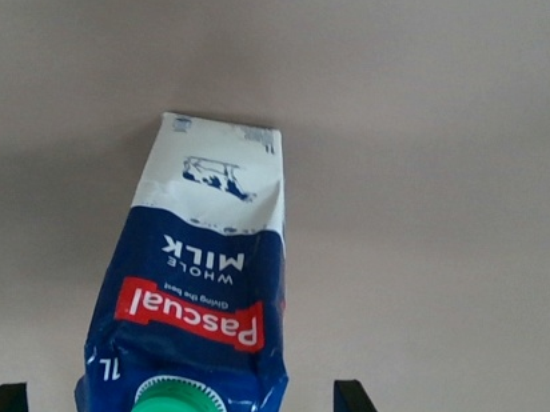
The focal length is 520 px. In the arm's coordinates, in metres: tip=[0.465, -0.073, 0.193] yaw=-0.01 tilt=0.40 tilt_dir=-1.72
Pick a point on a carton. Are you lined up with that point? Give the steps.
Carton: at (192, 307)
Where the gripper would land: (182, 384)
Error right in the picture ≈ 0.000 m
Error up in the picture ≈ 0.004 m
Picture right, in the arm's axes = (cos(yaw), sin(yaw)) = (cos(-0.01), sin(-0.01)) = (1.000, -0.010)
Picture up, in the arm's axes = (-sin(yaw), cos(yaw)) = (0.010, 1.000)
Move = error right * picture right + error up * picture up = 0.000 * (1.000, -0.010) + 0.004 * (0.010, 1.000) = (0.000, 0.004) m
Goal = tip + move = (0.465, -0.073) + (0.000, 0.004) = (0.465, -0.069) m
Length of the move = sqrt(0.000^2 + 0.004^2) = 0.004 m
Lined up (within 0.02 m)? 0.004 < 0.02, so yes
